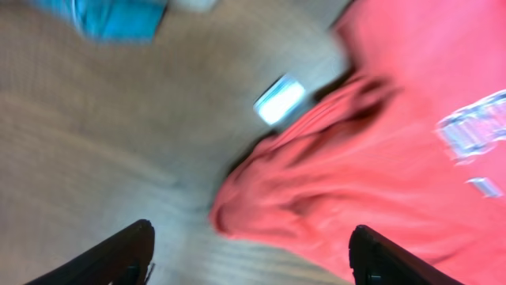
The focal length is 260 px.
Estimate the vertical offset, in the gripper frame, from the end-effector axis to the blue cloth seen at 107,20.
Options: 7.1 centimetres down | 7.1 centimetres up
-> 7.1 centimetres up
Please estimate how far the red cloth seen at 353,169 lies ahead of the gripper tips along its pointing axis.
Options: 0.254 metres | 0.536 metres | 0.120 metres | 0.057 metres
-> 0.120 metres
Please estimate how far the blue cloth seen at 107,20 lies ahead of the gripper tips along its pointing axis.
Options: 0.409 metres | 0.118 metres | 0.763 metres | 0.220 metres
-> 0.118 metres
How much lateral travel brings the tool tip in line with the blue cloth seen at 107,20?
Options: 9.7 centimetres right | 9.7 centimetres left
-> 9.7 centimetres left
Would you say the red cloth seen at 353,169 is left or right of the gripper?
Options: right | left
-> right
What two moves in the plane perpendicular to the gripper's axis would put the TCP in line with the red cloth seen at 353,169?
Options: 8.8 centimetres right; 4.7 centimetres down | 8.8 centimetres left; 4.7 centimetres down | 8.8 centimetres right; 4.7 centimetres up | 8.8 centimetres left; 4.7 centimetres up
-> 8.8 centimetres right; 4.7 centimetres down
